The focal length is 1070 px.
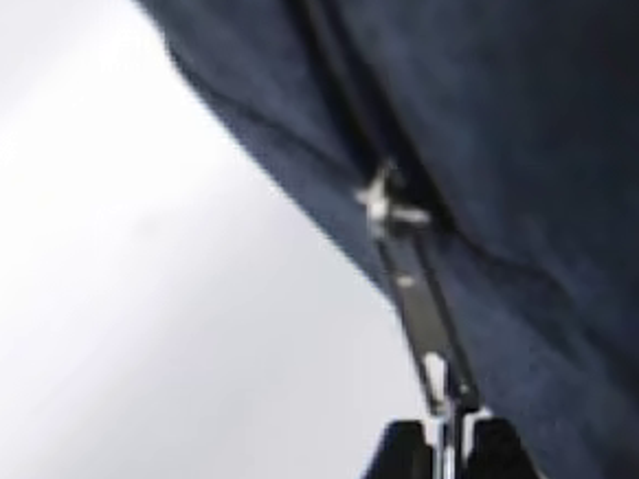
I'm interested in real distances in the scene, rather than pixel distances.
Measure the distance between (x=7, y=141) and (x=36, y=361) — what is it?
0.120m

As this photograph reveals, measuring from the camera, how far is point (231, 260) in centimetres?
28.5

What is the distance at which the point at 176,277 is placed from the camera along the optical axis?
0.289 meters

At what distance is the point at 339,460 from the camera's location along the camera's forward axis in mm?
221

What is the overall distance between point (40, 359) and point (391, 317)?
9.9 cm

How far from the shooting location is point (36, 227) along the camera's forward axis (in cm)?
33.7

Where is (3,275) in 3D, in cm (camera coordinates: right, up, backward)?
(-9.0, -1.1, -32.5)

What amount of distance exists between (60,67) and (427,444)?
32.9cm

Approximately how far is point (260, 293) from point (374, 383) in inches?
1.95

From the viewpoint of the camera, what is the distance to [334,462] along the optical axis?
22.1 centimetres

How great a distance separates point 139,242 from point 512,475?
0.218 meters

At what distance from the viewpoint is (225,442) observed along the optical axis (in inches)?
9.40

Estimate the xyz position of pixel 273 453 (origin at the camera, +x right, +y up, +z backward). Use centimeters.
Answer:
(-1.0, -4.5, -23.0)

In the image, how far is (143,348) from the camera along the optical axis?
27.4cm

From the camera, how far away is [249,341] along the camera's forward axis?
260 mm

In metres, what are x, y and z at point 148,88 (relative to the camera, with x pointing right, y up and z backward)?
(-0.056, 0.050, -0.373)

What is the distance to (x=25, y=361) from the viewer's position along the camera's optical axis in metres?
0.291

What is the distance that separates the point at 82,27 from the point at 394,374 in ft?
0.823
